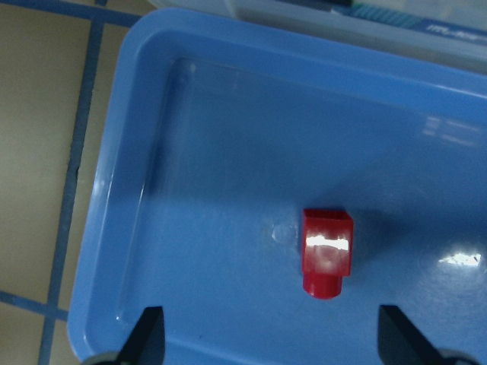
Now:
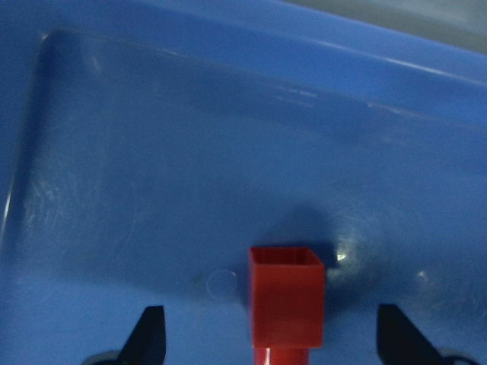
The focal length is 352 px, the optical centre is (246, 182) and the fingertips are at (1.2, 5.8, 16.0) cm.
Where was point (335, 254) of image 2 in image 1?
[369, 215]
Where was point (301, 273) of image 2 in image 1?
[338, 224]
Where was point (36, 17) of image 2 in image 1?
[169, 51]
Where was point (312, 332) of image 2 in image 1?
[343, 265]
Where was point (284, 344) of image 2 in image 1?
[323, 271]
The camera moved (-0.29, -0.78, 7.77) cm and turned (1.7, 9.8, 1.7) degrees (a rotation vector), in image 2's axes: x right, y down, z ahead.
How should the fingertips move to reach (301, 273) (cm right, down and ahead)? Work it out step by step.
In image 1: (338, 224)
Lens distortion: small
Corrected for the turn = (338, 224) rotated by (-1.7, -9.8, -1.7) degrees = (277, 231)
Parallax in y = 231 - 273 = -42 px
Pixels from centre = 231 - 182 = 49 px
Depth = (focal length × move down - pixels from centre × move ahead) / parallax = (352 × (-0.78) - 49 × 7.77) / (-42) = (-274.56 - 380.73) / (-42) = -655.29 / (-42) = 15.6 cm
Right of the camera = (x - centre x) × depth / focal length = (301 - 246) × 15.6 / 352 = 2.4 cm
Down from the camera = (y - centre y) × depth / focal length = (273 - 182) × 15.6 / 352 = 4.0 cm
From the fingertips = (right, down, depth) - fingertips = (2.4, 4.0, 15.6) - (1.2, 5.8, 16.0) = (1.2, -1.8, -0.4) cm
If I closed now, would that point be between the fingertips? no
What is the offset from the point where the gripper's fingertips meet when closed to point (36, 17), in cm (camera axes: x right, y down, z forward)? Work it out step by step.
In image 1: (169, 51)
Lens distortion: small
Corrected for the turn = (169, 51) rotated by (-1.7, -9.8, -1.7) degrees = (100, 59)
Parallax in x = 100 - 36 = 64 px
Pixels from centre = 100 - 246 = -146 px
Depth = (focal length × move right - pixels from centre × move ahead) / parallax = (352 × (-0.29) - (-146) × 7.77) / 64 = (-102.08 - (-1134.42)) / 64 = 1032.34 / 64 = 16.1 cm
Right of the camera = (x - centre x) × depth / focal length = (36 - 246) × 16.1 / 352 = -9.6 cm
Down from the camera = (y - centre y) × depth / focal length = (17 - 182) × 16.1 / 352 = -7.5 cm
From the fingertips = (right, down, depth) - fingertips = (-9.6, -7.5, 16.1) - (1.2, 5.8, 16.0) = (-10.8, -13.3, 0.1) cm
If I closed now, would that point be between the fingertips? no
